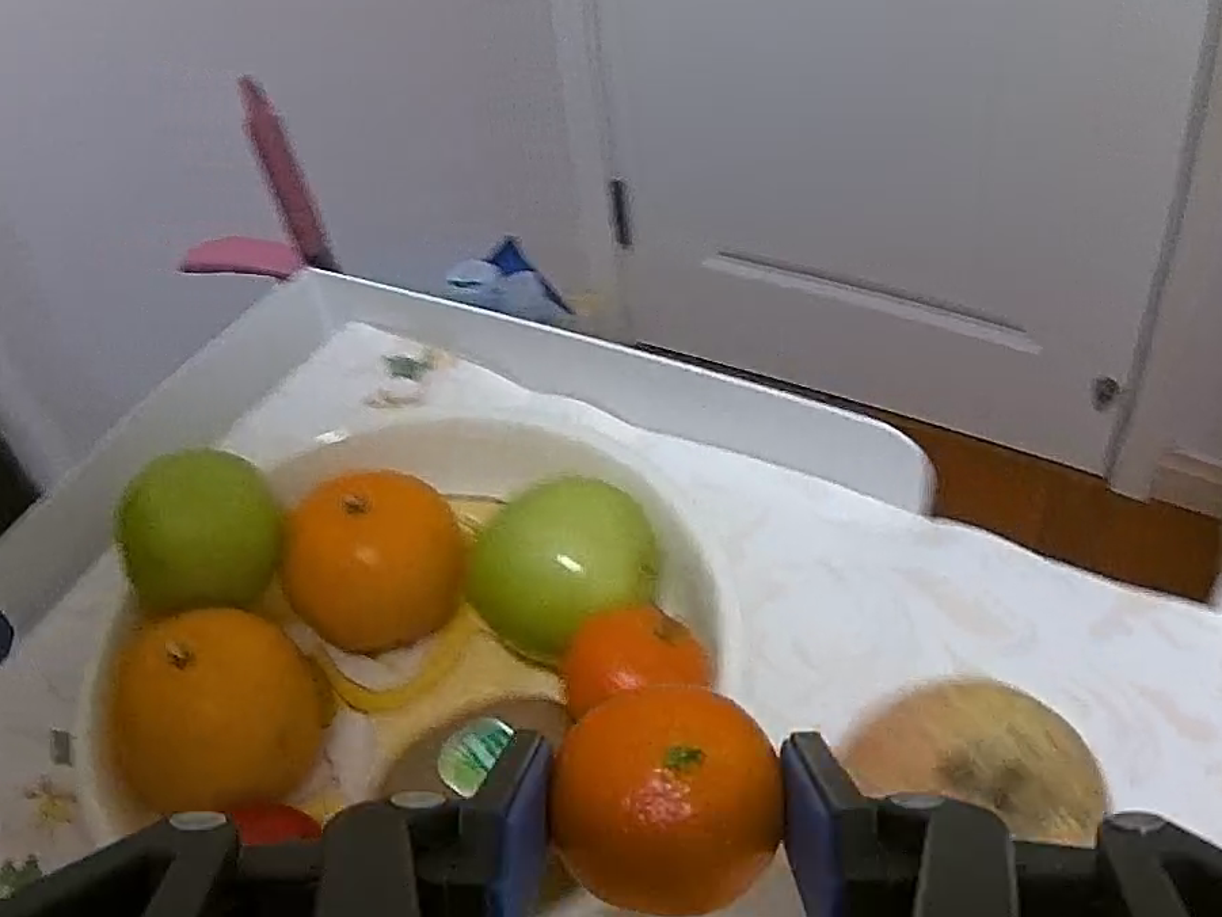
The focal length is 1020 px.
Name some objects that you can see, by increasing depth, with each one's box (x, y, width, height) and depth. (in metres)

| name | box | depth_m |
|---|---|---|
| orange fruit | [551, 685, 232, 231] | 0.125 |
| round wooden coaster | [837, 678, 271, 167] | 0.212 |
| brown kiwi | [378, 696, 197, 209] | 0.240 |
| orange fruit | [113, 609, 210, 205] | 0.244 |
| orange fruit | [561, 604, 152, 112] | 0.248 |
| green apple | [115, 449, 167, 167] | 0.271 |
| green apple | [467, 476, 192, 187] | 0.273 |
| orange fruit | [283, 471, 185, 183] | 0.287 |
| pink plastic handle | [239, 76, 99, 194] | 0.533 |

